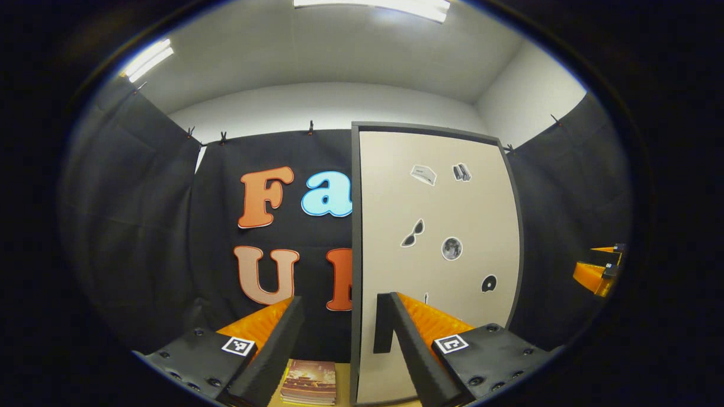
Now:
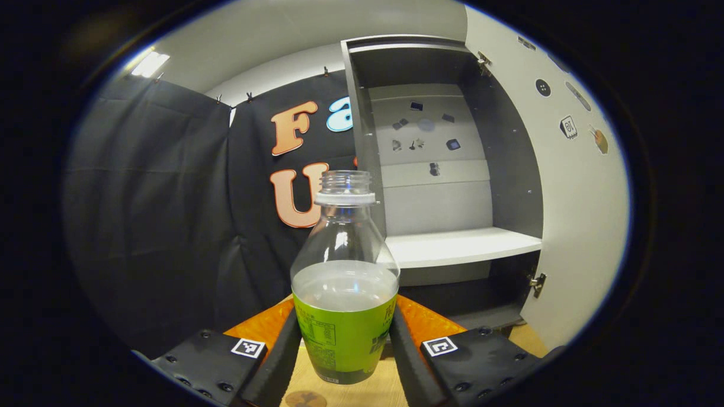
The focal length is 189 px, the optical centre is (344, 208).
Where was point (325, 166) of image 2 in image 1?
[296, 255]
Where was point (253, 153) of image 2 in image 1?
[216, 213]
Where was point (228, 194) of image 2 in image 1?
[189, 253]
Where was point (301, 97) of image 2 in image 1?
[278, 157]
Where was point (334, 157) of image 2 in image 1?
[306, 246]
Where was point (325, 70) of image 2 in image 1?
[311, 125]
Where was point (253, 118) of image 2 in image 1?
[222, 167]
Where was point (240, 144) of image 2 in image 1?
[205, 198]
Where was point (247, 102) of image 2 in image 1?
[219, 144]
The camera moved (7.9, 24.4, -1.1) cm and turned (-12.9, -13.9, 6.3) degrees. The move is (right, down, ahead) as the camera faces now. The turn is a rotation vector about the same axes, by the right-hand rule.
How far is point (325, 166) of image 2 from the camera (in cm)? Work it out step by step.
Same point in image 1: (296, 255)
Lens distortion: too large to triangulate
Estimated depth ≈ 78.2 cm
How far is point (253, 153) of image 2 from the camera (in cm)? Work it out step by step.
Same point in image 1: (216, 213)
Lens distortion: too large to triangulate
Estimated depth ≈ 93.6 cm
